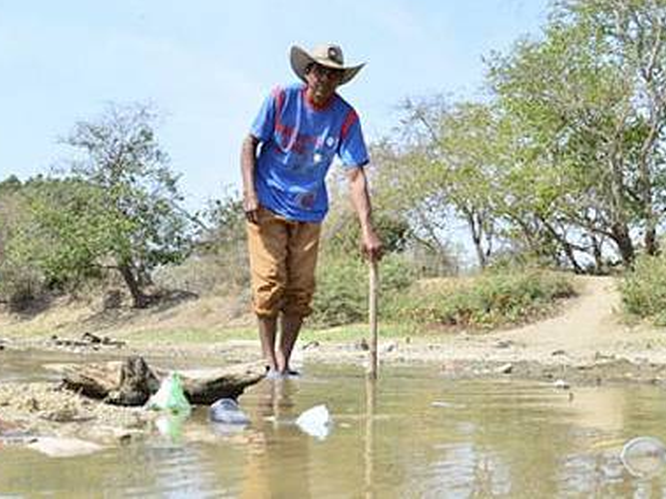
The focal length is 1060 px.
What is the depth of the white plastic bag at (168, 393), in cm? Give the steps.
Edges: (145, 406), (191, 406)
Real size ~ 19.2 cm
Size in pixels = 191 - 145 = 46 px
Depth = focal length * real size / size in pixels = 1060 * 19.2 / 46 = 442.4 cm
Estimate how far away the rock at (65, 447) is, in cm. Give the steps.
Edges: (27, 446), (104, 446)
Real size ~ 22.5 cm
Size in pixels = 104 - 27 = 77 px
Depth = focal length * real size / size in pixels = 1060 * 22.5 / 77 = 309.7 cm
